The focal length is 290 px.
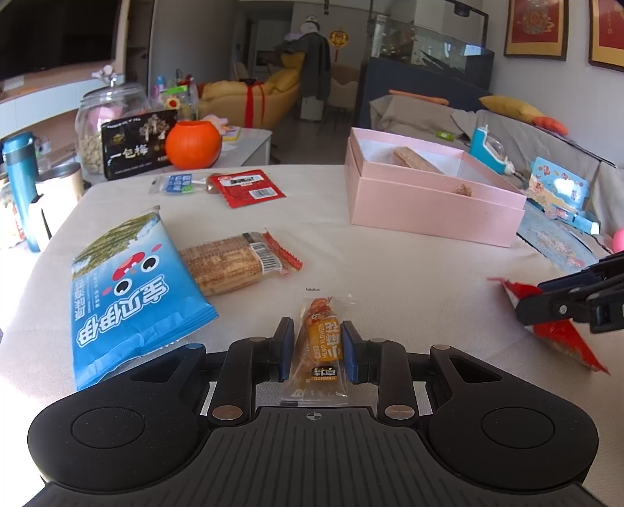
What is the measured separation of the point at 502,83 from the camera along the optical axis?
4.830ft

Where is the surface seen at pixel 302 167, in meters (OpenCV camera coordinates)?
(-0.015, -0.131, 0.415)

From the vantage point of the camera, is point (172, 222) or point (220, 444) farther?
point (172, 222)

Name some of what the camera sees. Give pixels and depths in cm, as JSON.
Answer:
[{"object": "cracker pack", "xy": [230, 265], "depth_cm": 18.0}, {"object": "blue seaweed bag", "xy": [129, 296], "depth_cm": 13.7}, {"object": "open pink box", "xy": [433, 203], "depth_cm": 26.7}, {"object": "orange snack packet", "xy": [321, 343], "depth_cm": 13.2}, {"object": "cloth-covered tabletop", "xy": [410, 273], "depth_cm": 22.7}, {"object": "red sachet", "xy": [247, 188], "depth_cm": 31.1}]

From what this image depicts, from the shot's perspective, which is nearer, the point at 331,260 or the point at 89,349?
the point at 89,349

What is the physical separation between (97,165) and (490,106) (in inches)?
76.49

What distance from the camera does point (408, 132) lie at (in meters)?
1.474

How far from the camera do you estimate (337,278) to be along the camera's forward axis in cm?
21.3

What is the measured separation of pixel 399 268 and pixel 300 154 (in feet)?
7.512

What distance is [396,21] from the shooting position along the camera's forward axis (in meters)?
1.496

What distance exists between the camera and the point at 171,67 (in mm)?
2635

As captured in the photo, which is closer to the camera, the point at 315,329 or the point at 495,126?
the point at 315,329

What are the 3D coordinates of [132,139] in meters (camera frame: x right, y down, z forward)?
(-0.477, -0.311, 0.619)

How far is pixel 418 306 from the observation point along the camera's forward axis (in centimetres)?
19.5

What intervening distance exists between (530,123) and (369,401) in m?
1.678

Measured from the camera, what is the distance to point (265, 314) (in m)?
0.175

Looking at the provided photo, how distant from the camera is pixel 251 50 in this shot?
485.3cm

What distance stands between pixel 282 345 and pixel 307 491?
0.069m
